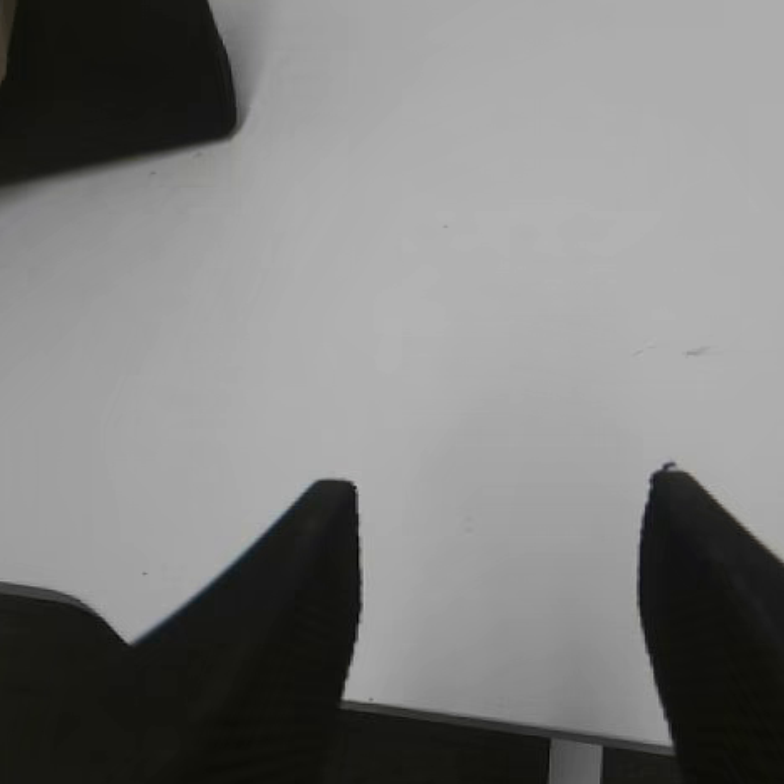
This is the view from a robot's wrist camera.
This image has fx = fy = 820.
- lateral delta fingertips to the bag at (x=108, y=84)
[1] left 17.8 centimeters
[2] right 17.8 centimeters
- 1
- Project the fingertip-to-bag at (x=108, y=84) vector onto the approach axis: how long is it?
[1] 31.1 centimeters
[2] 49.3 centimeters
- 1
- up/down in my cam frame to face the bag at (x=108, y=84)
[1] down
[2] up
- 2
